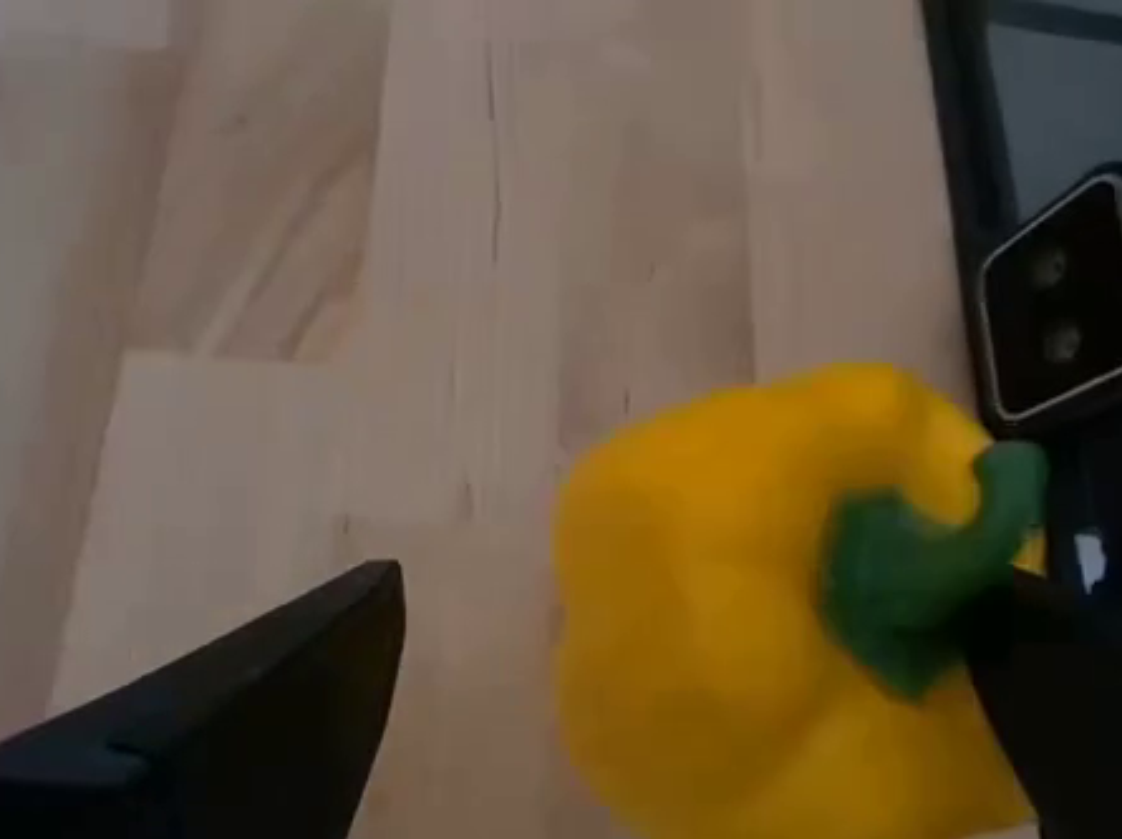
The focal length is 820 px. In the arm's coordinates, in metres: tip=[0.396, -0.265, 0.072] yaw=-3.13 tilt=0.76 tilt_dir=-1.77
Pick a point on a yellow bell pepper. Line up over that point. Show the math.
Yellow bell pepper: pixel (775, 668)
Going straight down, the gripper lands at: (692, 603)
Gap right in the image ≈ 0.006 m
Gap up in the image ≈ -0.010 m
Image right, in the arm's axes = (cos(yaw), sin(yaw)) = (cos(-3.13), sin(-3.13)) = (-1.000, -0.012)
Image up, in the arm's axes = (-sin(yaw), cos(yaw)) = (0.012, -1.000)
Move = gap right * image right + gap up * image up = 0.006 * (-1.000, -0.012) + (-0.010) * (0.012, -1.000) = (-0.006, 0.010) m
Target = tip + move = (0.396, -0.265) + (-0.006, 0.010) = (0.390, -0.255) m
Length of the move = sqrt((-0.006)^2 + 0.010^2) = 0.012 m
Lined up to begin with (within 0.02 m)? 0.012 < 0.02, so yes
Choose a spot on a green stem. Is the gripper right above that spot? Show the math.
Green stem: pixel (911, 568)
Going straight down, the gripper lands at: (692, 603)
Gap right in the image ≈ 0.023 m
Gap up in the image ≈ 0.002 m
Image right, in the arm's axes = (cos(yaw), sin(yaw)) = (cos(-3.13), sin(-3.13)) = (-1.000, -0.012)
Image up, in the arm's axes = (-sin(yaw), cos(yaw)) = (0.012, -1.000)
Move = gap right * image right + gap up * image up = 0.023 * (-1.000, -0.012) + 0.002 * (0.012, -1.000) = (-0.023, -0.002) m
Target = tip + move = (0.396, -0.265) + (-0.023, -0.002) = (0.373, -0.267) m
Length of the move = sqrt((-0.023)^2 + (-0.002)^2) = 0.023 m
Lined up (within 0.02 m)? 0.023 >= 0.02, so no
